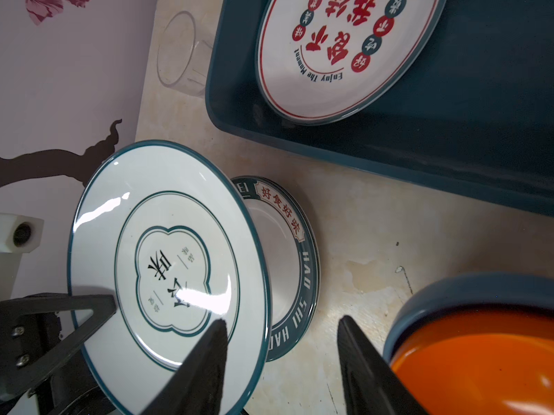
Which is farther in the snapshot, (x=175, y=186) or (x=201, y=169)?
(x=175, y=186)

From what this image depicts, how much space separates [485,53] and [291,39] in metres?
0.184

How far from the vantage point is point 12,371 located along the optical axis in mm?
183

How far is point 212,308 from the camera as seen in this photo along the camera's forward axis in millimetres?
173

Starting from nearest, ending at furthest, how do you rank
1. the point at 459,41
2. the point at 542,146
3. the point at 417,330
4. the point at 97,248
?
the point at 417,330 → the point at 542,146 → the point at 459,41 → the point at 97,248

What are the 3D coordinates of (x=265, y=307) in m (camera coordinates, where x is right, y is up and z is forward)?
(-0.006, -0.054, 0.137)

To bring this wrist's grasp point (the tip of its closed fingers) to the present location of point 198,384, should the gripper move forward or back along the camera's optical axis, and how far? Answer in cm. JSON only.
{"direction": "back", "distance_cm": 2.9}

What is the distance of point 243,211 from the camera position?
140mm

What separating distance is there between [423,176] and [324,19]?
0.660 feet

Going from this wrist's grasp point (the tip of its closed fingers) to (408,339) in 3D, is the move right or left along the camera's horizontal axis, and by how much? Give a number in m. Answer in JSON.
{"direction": "right", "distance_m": 0.062}

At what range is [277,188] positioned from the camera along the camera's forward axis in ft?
0.831

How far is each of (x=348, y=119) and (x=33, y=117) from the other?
0.596 meters

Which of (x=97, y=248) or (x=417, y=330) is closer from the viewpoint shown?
(x=417, y=330)

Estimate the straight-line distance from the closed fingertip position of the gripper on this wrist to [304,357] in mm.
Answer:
201

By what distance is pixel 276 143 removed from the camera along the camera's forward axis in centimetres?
19.9

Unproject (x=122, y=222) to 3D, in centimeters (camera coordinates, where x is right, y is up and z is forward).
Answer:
(-13.3, -1.1, 20.5)

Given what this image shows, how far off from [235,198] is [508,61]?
0.713 ft

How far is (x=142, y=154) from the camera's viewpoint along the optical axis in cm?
17.7

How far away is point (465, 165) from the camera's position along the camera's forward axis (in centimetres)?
17.5

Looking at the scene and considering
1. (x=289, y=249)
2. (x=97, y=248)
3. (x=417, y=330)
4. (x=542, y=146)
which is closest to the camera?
(x=417, y=330)

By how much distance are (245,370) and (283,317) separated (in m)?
0.121

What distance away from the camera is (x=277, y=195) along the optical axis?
25.8 centimetres

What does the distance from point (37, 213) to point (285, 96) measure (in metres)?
0.580

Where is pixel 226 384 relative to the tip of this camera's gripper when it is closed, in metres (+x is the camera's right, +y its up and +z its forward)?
(-0.033, -0.059, 0.058)

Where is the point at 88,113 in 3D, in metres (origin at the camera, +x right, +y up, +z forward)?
(-0.417, 0.196, 0.517)

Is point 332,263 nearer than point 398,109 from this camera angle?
No

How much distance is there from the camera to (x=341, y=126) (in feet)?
0.768
